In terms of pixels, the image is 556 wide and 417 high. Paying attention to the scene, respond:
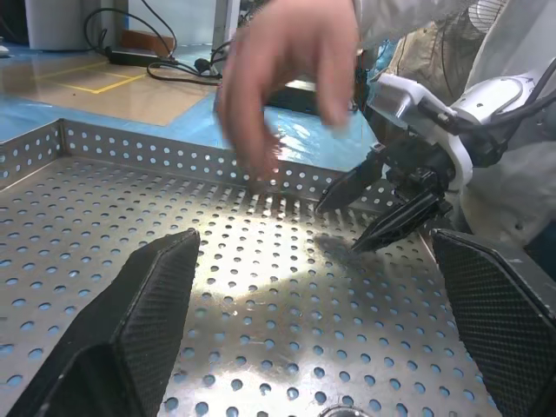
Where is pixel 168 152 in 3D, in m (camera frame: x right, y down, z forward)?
(-0.115, -0.060, 0.359)

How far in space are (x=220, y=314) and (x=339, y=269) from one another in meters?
0.109

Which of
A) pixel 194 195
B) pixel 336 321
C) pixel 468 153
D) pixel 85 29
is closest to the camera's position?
pixel 336 321

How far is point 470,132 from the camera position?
0.268 meters

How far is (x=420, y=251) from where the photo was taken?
0.325 m

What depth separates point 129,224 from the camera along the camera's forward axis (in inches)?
10.67

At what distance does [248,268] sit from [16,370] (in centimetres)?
14.5

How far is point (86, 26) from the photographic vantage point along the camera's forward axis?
818 mm

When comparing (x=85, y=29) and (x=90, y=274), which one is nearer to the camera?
(x=90, y=274)

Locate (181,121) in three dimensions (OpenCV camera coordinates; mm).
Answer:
(-148, -136, 525)

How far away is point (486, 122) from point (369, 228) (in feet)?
0.431

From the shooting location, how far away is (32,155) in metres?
0.317

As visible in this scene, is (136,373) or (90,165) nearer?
(136,373)

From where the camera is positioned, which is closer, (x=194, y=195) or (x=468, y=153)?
(x=468, y=153)

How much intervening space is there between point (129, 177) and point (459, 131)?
299 mm

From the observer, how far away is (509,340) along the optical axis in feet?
0.224

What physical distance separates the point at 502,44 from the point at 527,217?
0.210 meters

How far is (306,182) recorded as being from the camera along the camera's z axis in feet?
1.190

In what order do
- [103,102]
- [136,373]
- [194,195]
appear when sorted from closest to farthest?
[136,373]
[194,195]
[103,102]

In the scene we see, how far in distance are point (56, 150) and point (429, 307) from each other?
381 mm

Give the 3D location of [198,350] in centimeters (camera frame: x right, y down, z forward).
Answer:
(-4.3, 7.7, 18.5)

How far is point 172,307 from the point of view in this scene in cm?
8.0

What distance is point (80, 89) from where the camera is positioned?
58.8cm
